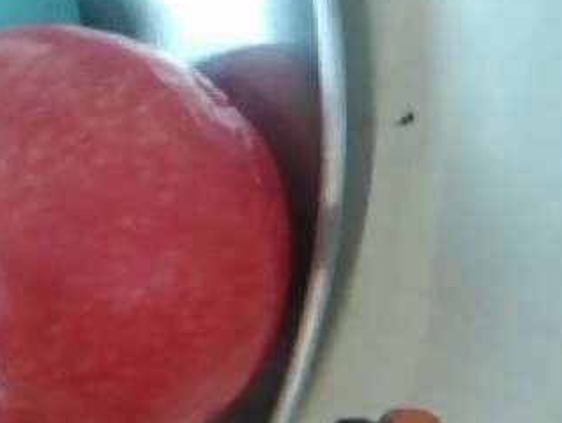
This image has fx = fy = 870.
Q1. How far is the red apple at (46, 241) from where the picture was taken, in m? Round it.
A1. 0.12 m.

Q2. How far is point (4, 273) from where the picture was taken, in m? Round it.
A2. 0.12 m.

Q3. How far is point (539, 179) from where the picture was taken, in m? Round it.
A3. 0.14 m.

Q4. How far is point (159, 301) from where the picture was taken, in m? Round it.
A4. 0.13 m.

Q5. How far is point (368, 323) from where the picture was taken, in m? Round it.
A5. 0.16 m.

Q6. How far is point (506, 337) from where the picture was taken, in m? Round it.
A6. 0.15 m.

